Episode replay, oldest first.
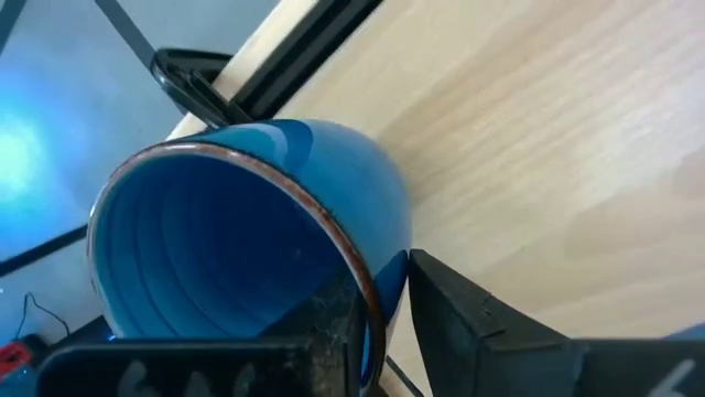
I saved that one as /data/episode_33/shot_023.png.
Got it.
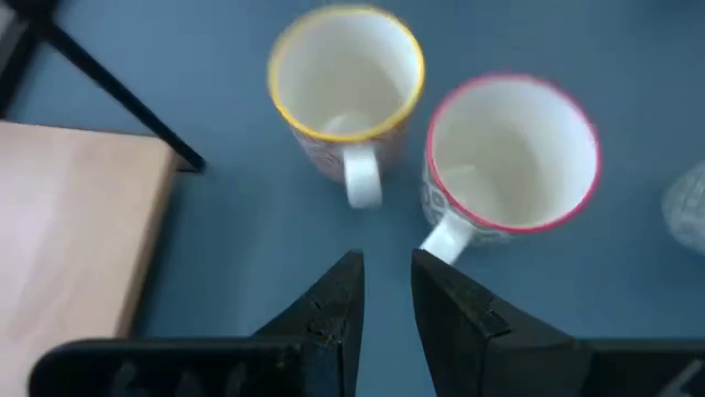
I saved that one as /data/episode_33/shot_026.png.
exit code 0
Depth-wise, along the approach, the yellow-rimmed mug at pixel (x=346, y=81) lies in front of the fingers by 143 millimeters.
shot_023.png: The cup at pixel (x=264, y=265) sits 62 millimeters from the gripper's fingertips.
